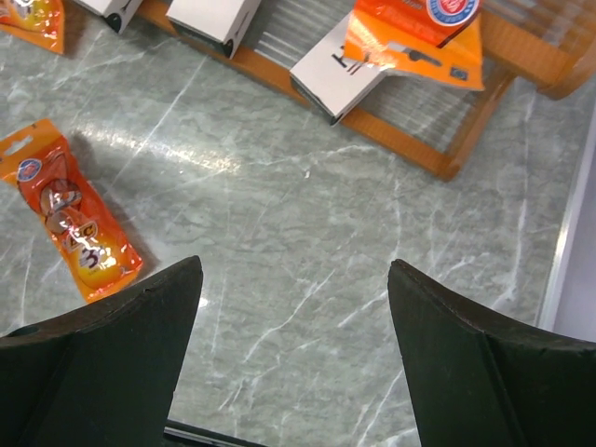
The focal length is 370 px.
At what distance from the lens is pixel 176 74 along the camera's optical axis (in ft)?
1.23

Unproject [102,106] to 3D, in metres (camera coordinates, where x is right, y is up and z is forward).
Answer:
(-0.210, 0.120, 0.377)

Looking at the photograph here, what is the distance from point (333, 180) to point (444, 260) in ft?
0.45

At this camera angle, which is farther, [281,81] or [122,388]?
[281,81]

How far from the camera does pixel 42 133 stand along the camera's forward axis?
0.35m

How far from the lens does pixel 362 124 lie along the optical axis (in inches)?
13.66

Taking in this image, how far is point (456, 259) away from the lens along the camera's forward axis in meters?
0.37

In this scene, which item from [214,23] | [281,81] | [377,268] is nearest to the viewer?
[214,23]

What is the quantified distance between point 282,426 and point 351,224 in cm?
21.8

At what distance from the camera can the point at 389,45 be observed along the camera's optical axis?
183mm

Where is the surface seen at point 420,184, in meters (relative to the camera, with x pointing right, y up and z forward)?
(0.117, 0.037, 0.370)

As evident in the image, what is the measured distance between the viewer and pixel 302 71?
313 mm

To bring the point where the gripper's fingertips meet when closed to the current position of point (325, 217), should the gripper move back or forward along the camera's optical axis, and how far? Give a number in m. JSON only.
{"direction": "forward", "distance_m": 0.222}

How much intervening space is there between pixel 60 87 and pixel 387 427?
48.9 cm

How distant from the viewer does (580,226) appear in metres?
0.38

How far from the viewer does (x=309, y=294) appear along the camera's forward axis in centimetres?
37.2

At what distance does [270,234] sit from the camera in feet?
1.22

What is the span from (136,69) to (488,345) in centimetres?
41.5

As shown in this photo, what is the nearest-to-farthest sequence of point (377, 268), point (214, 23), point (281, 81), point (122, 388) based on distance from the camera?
1. point (122, 388)
2. point (214, 23)
3. point (281, 81)
4. point (377, 268)

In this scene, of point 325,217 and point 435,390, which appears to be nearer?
point 435,390

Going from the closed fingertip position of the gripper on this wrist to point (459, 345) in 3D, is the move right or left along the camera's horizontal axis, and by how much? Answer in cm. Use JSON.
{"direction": "right", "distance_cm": 3.9}

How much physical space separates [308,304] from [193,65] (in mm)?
273

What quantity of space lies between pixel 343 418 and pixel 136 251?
0.27 metres

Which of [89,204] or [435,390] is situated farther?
[89,204]

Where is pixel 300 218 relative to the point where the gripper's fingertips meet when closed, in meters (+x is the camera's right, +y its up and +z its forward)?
(0.000, 0.022, 0.223)

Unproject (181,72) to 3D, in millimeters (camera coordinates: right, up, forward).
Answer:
(-128, 154, 375)

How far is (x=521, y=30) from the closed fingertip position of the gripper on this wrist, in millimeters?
192
